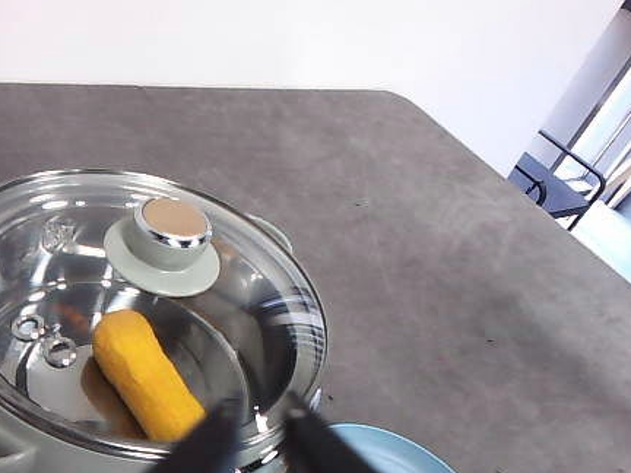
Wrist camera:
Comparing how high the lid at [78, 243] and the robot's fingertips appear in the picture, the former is higher.
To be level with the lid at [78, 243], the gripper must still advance 32.3 centimeters.
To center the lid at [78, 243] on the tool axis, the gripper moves 12.7 centimeters to the left and 6.5 centimeters down.
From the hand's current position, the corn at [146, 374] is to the left.
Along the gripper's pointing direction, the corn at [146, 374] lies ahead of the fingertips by 27.3 centimeters.
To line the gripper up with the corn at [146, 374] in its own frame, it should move 7.6 centimeters to the left and 14.0 centimeters down.
